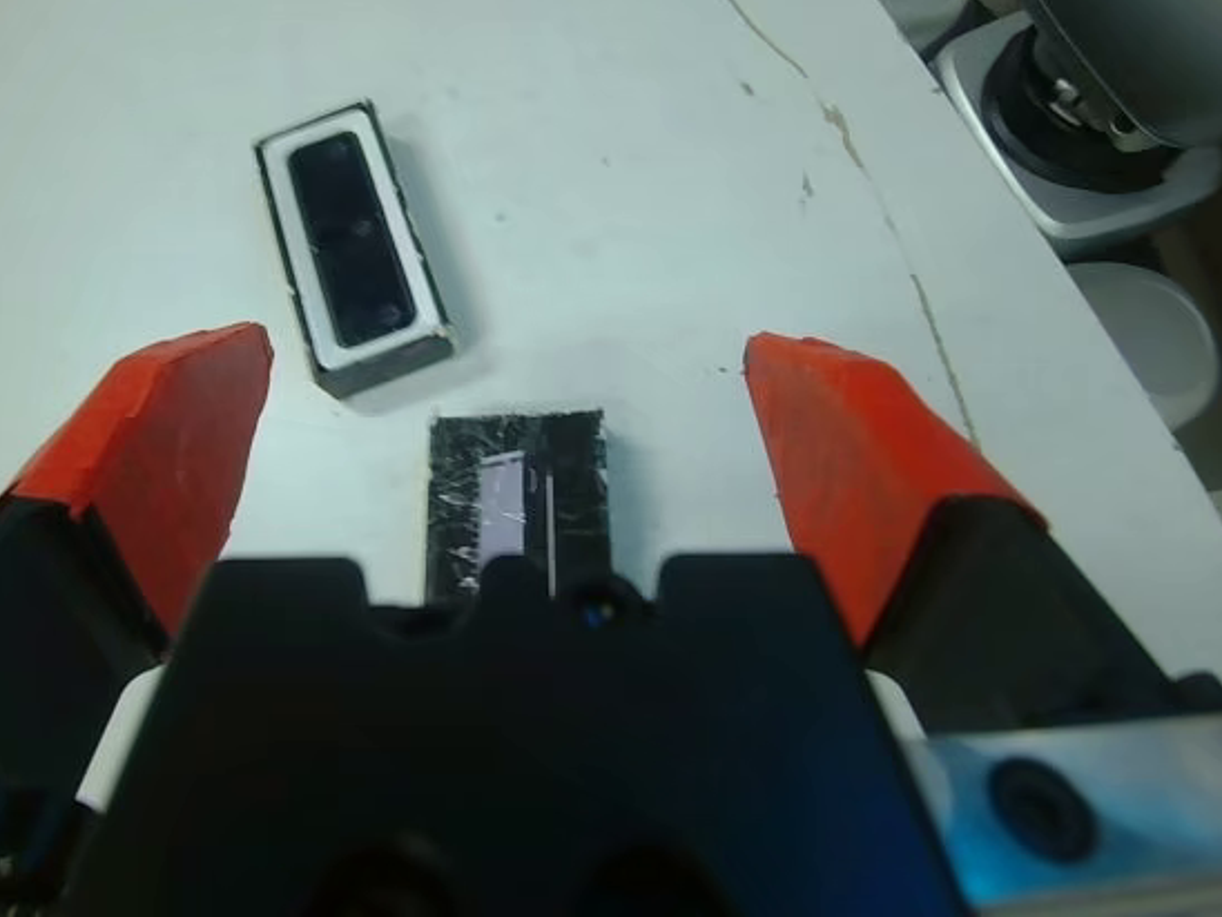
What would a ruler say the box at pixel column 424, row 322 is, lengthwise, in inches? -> 4.2 inches
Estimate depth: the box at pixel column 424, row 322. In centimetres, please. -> 23.5 centimetres
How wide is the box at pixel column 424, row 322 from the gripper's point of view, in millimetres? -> 48 millimetres
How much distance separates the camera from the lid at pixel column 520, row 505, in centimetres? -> 21.5 centimetres
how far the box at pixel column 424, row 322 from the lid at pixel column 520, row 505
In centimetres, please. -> 7.3 centimetres
